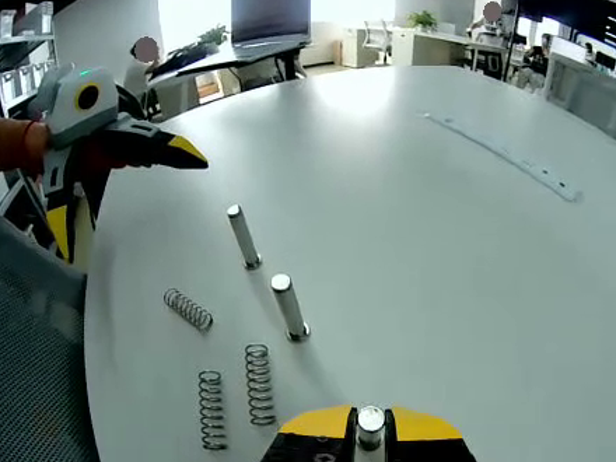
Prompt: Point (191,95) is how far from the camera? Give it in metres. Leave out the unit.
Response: 1.857

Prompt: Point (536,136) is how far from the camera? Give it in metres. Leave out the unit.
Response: 0.433

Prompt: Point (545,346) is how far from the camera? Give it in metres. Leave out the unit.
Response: 0.155

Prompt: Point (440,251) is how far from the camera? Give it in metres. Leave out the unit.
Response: 0.239

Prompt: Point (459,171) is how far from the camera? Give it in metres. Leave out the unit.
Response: 0.335

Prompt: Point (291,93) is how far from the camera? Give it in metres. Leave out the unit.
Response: 0.652

